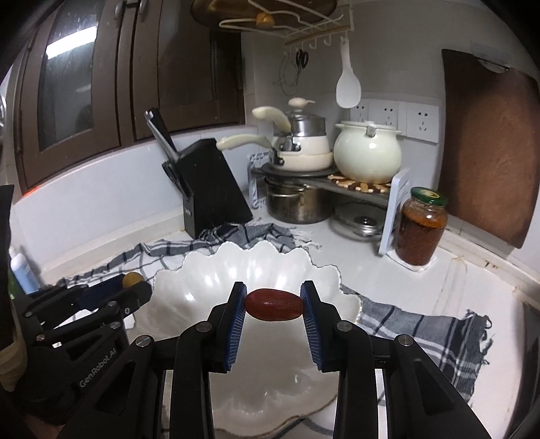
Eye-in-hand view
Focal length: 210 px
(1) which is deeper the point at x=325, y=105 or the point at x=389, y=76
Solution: The point at x=325, y=105.
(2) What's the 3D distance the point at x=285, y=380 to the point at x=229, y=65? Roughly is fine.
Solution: 0.79 m.
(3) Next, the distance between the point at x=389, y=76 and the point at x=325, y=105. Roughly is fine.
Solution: 0.23 m.
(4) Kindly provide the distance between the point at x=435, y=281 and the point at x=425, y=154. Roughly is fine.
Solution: 0.30 m.
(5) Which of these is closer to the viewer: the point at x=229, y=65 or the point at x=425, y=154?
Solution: The point at x=425, y=154.
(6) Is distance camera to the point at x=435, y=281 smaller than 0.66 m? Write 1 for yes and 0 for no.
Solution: 1
